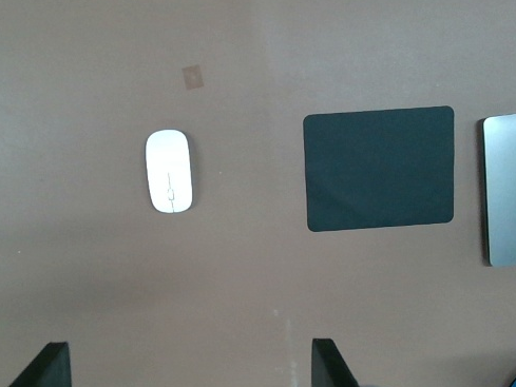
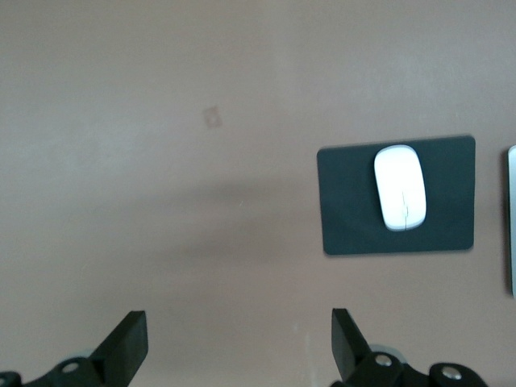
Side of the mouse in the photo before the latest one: left.
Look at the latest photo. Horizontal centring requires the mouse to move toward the left.
